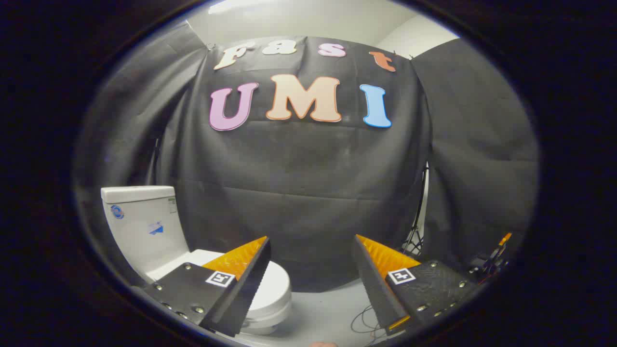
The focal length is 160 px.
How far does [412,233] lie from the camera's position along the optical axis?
0.811 meters

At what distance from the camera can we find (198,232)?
69.1cm

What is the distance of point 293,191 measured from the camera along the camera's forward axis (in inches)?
27.98

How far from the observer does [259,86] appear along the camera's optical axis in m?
0.680

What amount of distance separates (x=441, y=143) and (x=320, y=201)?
0.762 m

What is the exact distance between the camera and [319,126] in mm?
707

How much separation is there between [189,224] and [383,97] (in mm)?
1400

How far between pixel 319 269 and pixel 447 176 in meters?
0.892

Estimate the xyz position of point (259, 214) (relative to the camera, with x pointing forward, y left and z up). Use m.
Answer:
(0.703, 0.253, -0.190)

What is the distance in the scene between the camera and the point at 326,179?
2.334 feet

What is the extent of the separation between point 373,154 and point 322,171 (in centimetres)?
26.5

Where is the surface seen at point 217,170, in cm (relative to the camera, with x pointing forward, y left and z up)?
(69.9, 48.4, 5.5)

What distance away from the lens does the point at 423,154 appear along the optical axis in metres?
0.724

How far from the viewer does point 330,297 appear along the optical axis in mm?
656
